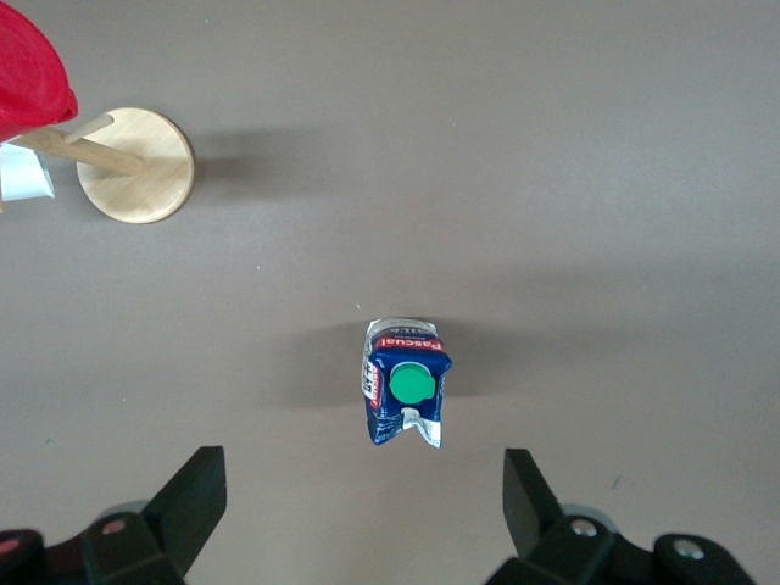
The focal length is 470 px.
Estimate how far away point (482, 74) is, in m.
0.53
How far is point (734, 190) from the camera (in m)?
0.55
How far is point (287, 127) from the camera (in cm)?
52.8
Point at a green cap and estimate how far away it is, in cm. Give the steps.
Pixel: (412, 384)
Edges: (390, 383), (434, 383)
Size in pixels = 434 - 390 = 44 px
Real size ≈ 3.4 cm
Distance = focal length × real size / size in pixels = 470 × 3.4 / 44 = 36.3 cm
